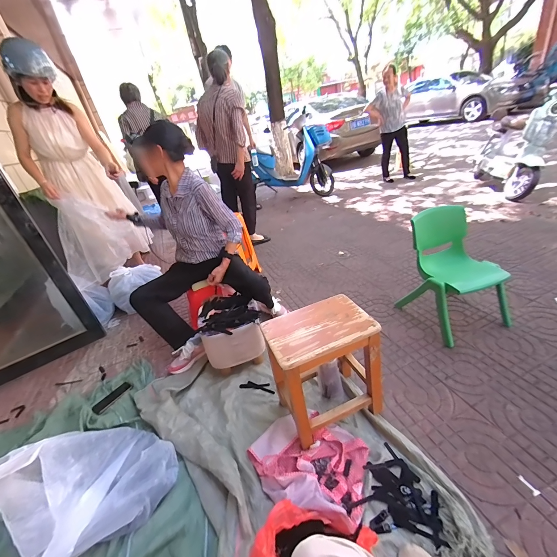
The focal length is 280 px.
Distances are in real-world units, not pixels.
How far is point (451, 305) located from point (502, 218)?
120.7 cm

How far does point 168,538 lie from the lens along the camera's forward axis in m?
0.73

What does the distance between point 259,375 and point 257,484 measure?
400 millimetres

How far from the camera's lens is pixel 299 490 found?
766 millimetres

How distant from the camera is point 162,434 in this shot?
0.96 metres

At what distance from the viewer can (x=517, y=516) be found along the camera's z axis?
686 millimetres

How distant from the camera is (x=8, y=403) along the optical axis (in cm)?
123.0

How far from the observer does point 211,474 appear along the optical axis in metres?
0.84

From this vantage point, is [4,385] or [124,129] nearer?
[4,385]

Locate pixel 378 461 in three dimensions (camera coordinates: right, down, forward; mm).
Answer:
(294, 539, 818)

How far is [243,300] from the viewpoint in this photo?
1255mm

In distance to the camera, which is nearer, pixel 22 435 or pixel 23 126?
pixel 22 435

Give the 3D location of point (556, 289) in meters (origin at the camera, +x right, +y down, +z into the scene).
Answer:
(1.366, 0.056, 1.367)

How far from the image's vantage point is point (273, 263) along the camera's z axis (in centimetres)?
202.4

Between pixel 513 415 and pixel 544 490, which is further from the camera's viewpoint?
pixel 513 415

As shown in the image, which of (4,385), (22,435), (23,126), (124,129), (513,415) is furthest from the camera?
(124,129)

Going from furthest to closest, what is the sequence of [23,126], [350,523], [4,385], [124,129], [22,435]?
[124,129] → [23,126] → [4,385] → [22,435] → [350,523]

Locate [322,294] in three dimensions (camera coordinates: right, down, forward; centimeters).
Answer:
(25.4, 9.0, 159.0)

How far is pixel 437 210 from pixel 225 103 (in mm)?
1447

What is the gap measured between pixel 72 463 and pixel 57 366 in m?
0.83

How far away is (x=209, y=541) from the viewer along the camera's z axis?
72.0 centimetres

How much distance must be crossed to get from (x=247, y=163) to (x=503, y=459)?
6.544 feet

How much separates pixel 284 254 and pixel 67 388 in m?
1.50
